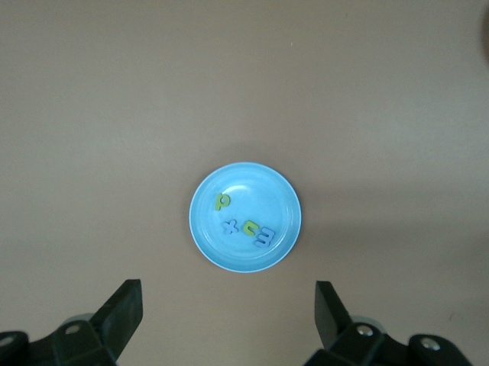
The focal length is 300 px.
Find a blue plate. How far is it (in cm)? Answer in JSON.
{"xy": [245, 207], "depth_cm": 54.6}
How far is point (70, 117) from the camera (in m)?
0.538
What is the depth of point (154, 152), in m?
0.543
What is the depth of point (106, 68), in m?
0.532
